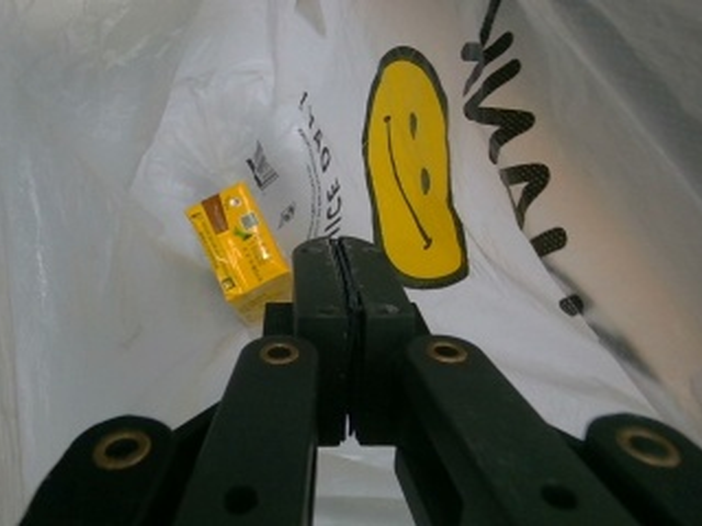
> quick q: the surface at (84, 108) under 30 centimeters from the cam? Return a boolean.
false
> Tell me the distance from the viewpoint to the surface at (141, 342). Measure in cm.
Somewhere near 35.4 centimeters.
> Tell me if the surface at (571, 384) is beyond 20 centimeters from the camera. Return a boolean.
true
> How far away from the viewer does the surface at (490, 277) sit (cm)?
Depth: 39.6 centimeters.
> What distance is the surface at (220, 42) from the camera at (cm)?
The surface at (220, 42) sits about 42.9 centimeters away.
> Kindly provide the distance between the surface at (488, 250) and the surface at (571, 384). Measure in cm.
It comes to 11.9 centimeters.
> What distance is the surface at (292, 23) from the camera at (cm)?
Approximately 43.6 centimeters.
